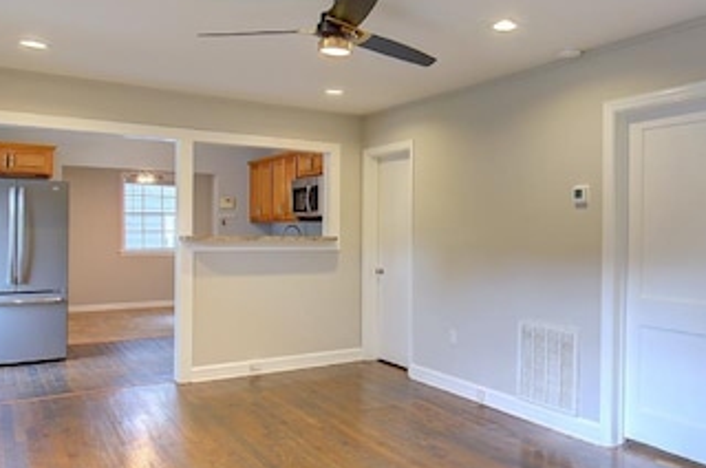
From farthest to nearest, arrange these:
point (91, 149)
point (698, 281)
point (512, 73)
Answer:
point (91, 149)
point (512, 73)
point (698, 281)

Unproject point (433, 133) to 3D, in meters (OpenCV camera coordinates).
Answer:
(0.73, -0.88, 5.60)

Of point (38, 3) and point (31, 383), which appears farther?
point (31, 383)

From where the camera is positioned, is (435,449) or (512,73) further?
(512,73)

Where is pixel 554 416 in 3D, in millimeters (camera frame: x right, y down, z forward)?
(1409, 1263, 4305)

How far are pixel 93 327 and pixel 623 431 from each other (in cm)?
733

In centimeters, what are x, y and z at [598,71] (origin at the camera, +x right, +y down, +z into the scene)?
(159, -105, 396)

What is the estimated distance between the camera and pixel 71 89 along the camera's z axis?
5508 millimetres

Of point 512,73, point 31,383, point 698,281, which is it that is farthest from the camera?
point 31,383

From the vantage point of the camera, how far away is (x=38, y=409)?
5.29 metres

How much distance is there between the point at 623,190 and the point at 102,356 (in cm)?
570

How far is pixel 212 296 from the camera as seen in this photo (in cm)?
605

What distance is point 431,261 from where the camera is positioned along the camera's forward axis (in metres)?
5.64

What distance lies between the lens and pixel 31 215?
275 inches

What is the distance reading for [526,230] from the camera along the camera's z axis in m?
4.58

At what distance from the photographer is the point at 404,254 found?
615cm

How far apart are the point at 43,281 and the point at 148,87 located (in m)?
2.54

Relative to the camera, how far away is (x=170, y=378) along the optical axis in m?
6.14

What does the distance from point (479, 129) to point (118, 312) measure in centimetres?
742

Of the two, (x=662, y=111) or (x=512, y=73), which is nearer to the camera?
(x=662, y=111)

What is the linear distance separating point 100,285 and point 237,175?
2.68 metres

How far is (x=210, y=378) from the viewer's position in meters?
5.99

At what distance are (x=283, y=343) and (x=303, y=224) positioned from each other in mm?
1673
